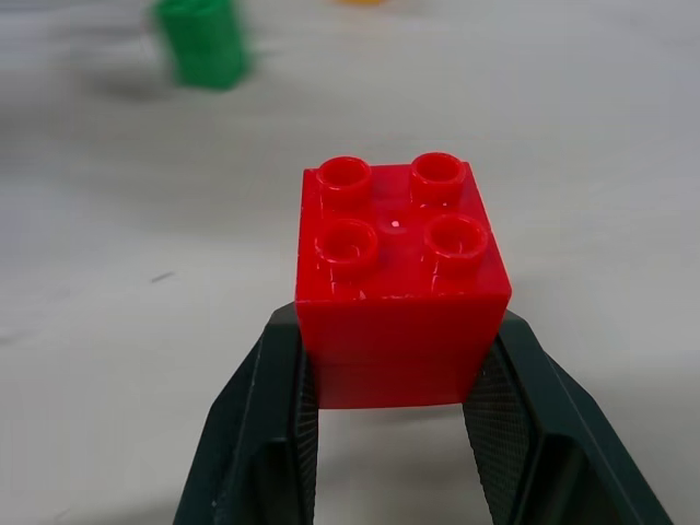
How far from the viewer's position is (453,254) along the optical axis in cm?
6.2

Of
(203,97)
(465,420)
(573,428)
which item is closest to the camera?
(573,428)

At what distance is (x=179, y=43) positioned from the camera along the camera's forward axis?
0.20 metres

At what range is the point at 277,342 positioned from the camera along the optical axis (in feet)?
0.23

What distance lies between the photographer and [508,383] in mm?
65

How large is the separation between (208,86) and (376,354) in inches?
7.60

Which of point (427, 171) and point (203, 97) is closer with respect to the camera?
point (427, 171)

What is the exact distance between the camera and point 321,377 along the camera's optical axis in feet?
0.25

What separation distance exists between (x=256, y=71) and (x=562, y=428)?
224 mm

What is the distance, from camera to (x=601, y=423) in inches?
2.37

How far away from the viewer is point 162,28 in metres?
0.19

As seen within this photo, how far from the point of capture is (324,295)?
6.4 cm

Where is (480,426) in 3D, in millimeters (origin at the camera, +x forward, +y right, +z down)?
(76, 24, 29)

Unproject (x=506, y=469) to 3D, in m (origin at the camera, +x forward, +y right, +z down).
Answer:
(0.065, 0.025, 0.032)

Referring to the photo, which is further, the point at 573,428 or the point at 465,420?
the point at 465,420

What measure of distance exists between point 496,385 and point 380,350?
0.02 meters

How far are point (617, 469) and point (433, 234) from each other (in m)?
0.04

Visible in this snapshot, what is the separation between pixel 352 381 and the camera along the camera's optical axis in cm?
7.7

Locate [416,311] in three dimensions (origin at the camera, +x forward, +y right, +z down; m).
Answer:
(0.065, 0.011, 0.007)

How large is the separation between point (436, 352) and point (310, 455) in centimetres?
2.6

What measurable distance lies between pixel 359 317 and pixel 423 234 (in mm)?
17

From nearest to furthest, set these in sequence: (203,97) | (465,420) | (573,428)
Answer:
(573,428)
(465,420)
(203,97)

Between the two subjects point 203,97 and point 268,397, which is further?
point 203,97
